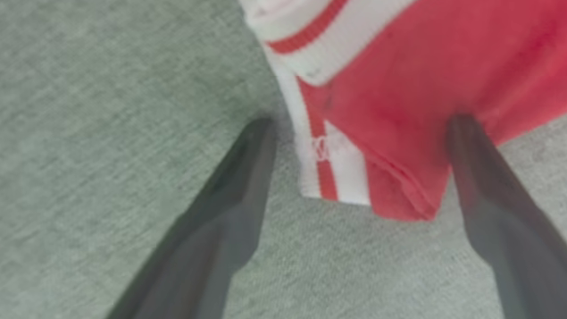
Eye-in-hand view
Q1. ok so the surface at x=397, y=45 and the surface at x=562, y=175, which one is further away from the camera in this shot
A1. Looks like the surface at x=562, y=175.

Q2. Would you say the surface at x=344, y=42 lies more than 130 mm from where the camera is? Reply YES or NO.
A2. NO

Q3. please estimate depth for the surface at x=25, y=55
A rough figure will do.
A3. It's roughly 93 mm from the lens.

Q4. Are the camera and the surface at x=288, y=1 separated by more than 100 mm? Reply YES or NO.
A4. NO

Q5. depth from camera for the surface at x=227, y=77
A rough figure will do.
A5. Its depth is about 91 mm.

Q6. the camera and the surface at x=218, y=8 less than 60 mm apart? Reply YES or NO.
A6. NO

